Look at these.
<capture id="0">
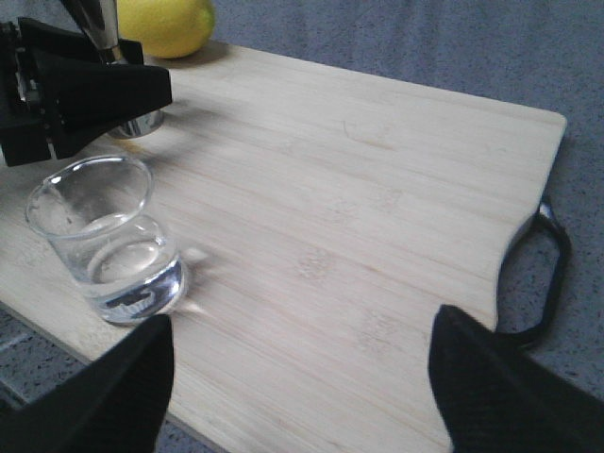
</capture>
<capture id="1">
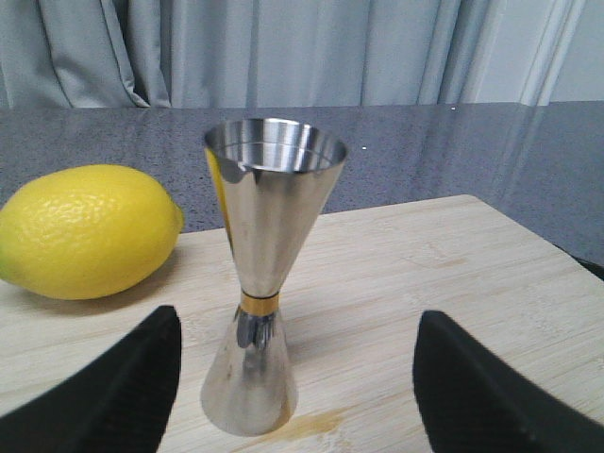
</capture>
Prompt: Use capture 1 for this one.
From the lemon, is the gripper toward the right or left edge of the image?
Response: Right

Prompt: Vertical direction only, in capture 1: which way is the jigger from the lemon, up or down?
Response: Up

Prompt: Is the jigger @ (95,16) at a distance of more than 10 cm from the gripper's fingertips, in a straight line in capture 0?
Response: Yes

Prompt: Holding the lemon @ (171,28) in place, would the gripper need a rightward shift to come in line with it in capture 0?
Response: No

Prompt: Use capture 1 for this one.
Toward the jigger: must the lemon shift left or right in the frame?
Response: Right

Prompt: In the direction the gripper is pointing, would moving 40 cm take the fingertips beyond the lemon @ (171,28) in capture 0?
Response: Yes

